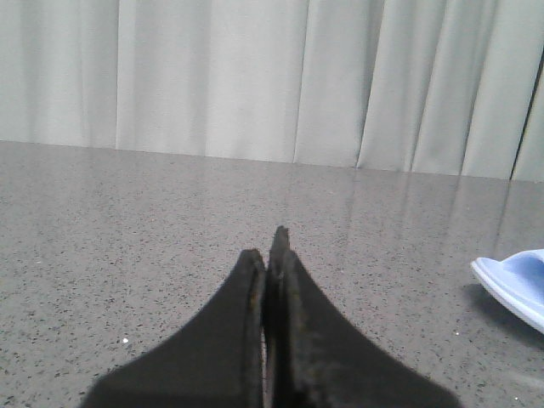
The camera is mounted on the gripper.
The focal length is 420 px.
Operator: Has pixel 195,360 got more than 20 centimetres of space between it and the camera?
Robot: No.
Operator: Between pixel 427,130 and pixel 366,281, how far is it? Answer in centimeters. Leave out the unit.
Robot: 47.6
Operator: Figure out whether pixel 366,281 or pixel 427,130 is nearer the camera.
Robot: pixel 366,281
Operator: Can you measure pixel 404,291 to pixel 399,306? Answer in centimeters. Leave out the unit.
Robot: 2.5
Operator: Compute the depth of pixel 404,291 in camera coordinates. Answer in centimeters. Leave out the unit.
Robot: 34.7
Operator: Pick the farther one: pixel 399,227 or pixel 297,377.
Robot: pixel 399,227
